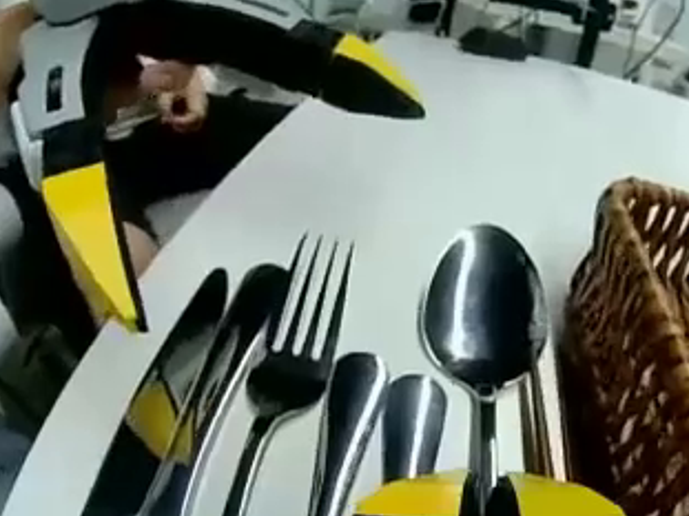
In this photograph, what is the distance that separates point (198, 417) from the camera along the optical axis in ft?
0.44

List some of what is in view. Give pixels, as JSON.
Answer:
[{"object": "shiny spoon", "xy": [481, 317]}]

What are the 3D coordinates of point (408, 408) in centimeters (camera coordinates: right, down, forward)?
(1.9, 4.6, 13.9)

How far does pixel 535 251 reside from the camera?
0.21 metres

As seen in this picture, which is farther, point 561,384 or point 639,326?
point 561,384

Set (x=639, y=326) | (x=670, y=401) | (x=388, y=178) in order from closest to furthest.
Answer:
(x=670, y=401), (x=639, y=326), (x=388, y=178)

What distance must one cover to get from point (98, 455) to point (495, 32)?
648 mm

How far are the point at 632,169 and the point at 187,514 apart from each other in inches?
13.80

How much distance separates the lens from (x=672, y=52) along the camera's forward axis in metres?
1.77

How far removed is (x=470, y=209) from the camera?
23.7 cm

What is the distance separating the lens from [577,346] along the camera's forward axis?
15.6 cm

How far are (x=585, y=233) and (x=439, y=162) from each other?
10.1cm

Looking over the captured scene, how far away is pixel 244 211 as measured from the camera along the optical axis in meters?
0.23

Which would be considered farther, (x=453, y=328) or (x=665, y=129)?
(x=665, y=129)

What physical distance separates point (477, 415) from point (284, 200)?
14.5cm

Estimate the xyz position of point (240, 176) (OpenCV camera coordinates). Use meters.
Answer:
(-0.060, -0.045, 0.259)

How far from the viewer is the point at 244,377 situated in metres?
0.15

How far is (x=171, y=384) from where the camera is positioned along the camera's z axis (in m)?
0.14
